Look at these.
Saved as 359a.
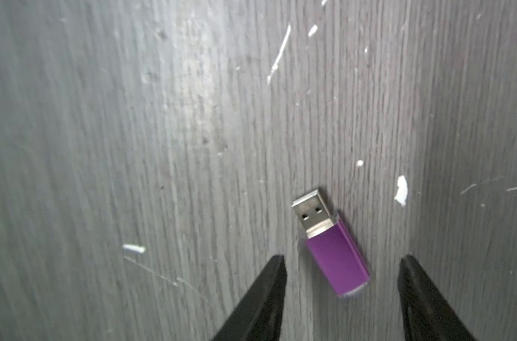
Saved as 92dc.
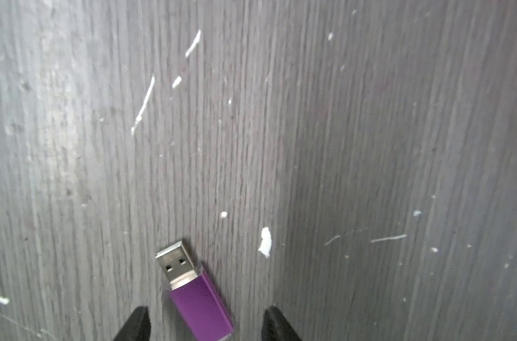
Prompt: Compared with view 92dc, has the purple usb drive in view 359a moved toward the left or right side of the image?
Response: right

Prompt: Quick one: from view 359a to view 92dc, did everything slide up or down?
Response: down

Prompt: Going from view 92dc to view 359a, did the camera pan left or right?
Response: left

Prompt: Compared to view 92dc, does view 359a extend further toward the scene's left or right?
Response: left

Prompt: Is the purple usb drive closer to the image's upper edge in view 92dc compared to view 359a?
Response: no

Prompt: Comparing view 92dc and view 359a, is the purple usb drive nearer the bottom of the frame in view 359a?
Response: no

